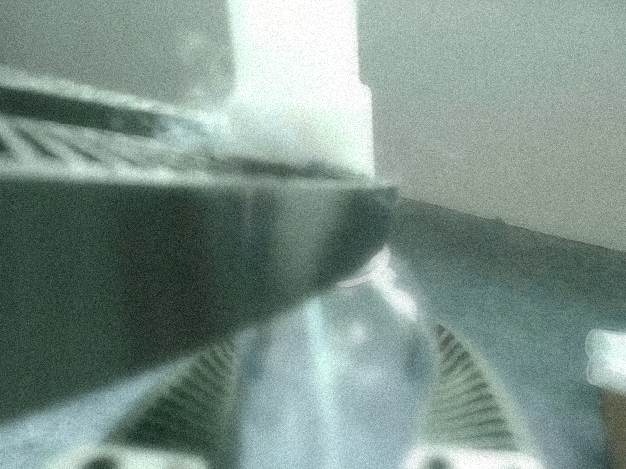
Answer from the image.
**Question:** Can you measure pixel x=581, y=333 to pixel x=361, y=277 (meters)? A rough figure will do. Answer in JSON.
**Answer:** {"answer_m": 0.30}

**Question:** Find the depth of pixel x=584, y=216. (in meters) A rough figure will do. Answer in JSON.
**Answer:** {"answer_m": 0.42}

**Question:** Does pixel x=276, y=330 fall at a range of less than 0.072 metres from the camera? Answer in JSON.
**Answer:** {"answer": false}

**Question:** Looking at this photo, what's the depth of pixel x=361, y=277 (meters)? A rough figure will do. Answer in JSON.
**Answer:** {"answer_m": 0.09}

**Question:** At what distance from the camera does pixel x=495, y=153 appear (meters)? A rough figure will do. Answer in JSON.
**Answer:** {"answer_m": 0.43}

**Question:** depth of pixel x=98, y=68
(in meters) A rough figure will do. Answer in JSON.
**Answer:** {"answer_m": 0.57}

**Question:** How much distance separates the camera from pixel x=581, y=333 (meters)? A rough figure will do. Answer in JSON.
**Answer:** {"answer_m": 0.32}

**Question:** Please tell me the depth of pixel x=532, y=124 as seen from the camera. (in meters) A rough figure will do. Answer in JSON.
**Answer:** {"answer_m": 0.40}

